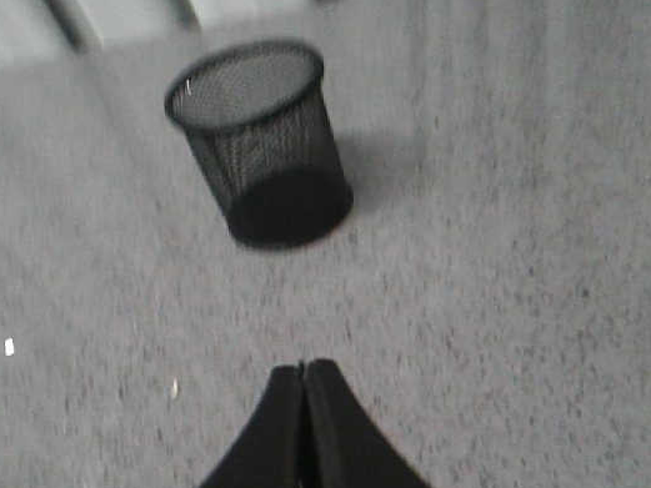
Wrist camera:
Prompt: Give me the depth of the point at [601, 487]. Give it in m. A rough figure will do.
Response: 0.23 m

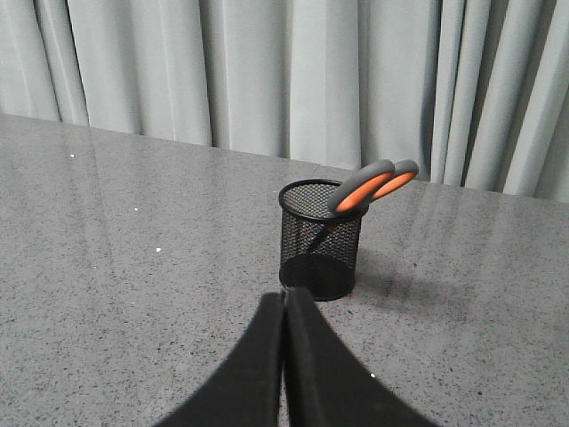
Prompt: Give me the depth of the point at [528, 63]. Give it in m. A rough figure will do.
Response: 0.66 m

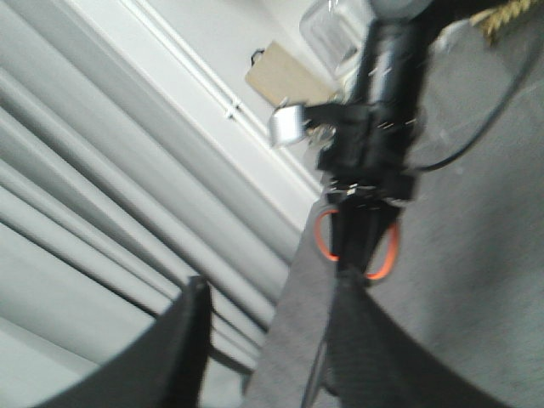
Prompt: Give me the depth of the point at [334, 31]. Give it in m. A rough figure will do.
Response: 1.28 m

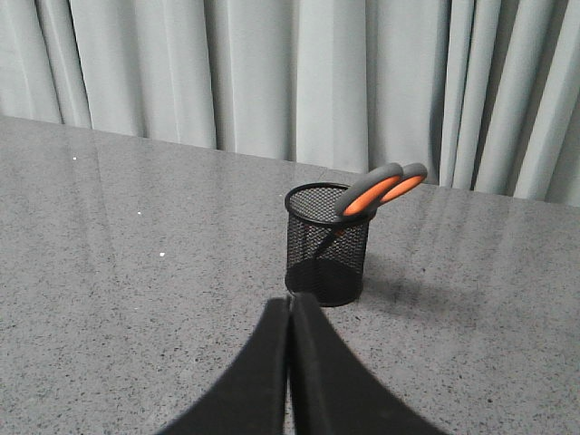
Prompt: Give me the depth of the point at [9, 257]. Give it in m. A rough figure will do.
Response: 0.49 m

